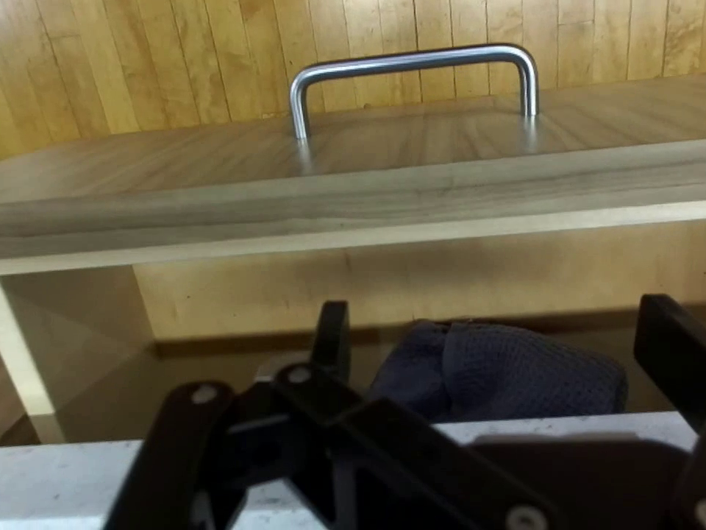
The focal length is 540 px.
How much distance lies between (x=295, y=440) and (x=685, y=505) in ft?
0.244

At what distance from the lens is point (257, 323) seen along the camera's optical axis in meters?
0.336

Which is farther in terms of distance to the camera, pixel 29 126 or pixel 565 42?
pixel 29 126

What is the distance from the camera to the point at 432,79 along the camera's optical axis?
90.9cm

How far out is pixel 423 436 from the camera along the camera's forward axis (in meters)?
0.090

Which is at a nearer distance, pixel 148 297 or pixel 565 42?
pixel 148 297

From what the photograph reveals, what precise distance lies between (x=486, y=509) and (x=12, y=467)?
20.2 cm

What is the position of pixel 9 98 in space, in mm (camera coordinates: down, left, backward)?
(-313, 642, -1063)

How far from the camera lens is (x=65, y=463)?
206 millimetres

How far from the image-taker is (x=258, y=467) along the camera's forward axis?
11.8 centimetres

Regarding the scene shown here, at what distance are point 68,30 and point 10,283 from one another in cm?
92.6

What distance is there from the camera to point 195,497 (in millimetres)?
85

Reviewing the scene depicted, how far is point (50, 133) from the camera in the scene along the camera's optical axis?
1.071 m

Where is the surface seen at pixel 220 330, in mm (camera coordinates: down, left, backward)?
(40, 81, -340)

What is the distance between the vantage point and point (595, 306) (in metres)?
0.304

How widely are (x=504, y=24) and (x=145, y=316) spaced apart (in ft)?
2.515

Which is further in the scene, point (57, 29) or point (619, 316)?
point (57, 29)
